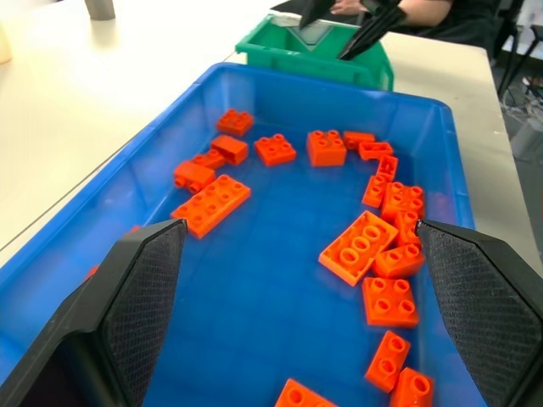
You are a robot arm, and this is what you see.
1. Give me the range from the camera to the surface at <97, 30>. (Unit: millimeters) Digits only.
560
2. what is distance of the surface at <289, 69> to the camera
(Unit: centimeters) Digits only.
33.3
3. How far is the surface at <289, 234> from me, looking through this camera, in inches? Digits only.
9.8
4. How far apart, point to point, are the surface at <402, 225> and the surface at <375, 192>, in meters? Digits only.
0.038
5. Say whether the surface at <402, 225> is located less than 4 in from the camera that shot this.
no
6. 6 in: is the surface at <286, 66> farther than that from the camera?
yes
